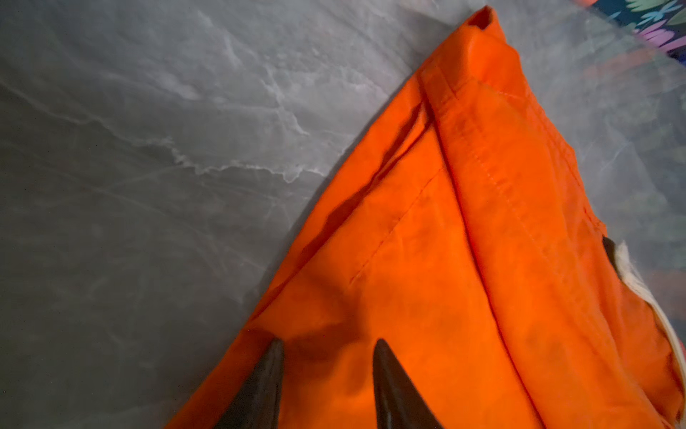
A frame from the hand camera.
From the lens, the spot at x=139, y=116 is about 8.5 cm away.
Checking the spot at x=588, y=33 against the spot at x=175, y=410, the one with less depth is the spot at x=175, y=410.
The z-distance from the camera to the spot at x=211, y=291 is 9.1 cm.
